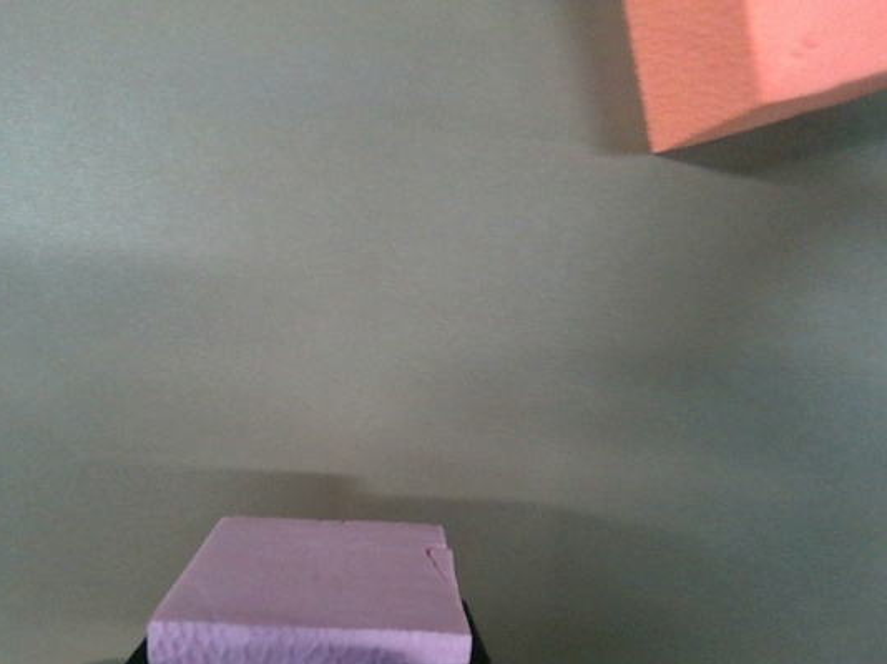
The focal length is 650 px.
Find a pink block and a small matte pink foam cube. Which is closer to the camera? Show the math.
Pink block: pixel (726, 67), depth ≈ 16.3 cm
Small matte pink foam cube: pixel (309, 639), depth ≈ 11.5 cm
Depths: 11.5 < 16.3
Closer: small matte pink foam cube
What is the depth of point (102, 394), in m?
0.230
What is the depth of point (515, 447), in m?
0.231
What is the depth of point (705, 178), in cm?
21.3
